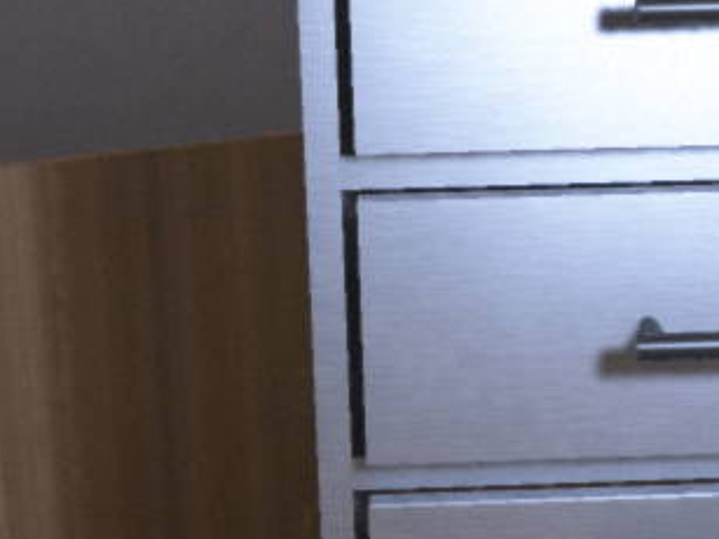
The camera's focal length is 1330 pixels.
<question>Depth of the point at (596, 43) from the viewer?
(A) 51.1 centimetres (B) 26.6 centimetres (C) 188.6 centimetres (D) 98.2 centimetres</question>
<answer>A</answer>
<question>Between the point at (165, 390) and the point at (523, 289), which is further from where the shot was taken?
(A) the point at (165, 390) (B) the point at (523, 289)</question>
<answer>A</answer>
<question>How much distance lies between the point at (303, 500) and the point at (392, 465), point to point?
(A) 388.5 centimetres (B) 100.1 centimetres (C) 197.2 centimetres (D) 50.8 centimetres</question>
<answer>D</answer>
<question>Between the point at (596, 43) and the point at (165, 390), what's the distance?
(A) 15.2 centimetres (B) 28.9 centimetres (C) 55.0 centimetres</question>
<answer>C</answer>
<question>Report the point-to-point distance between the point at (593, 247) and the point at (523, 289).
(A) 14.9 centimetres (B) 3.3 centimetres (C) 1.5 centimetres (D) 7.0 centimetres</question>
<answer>B</answer>
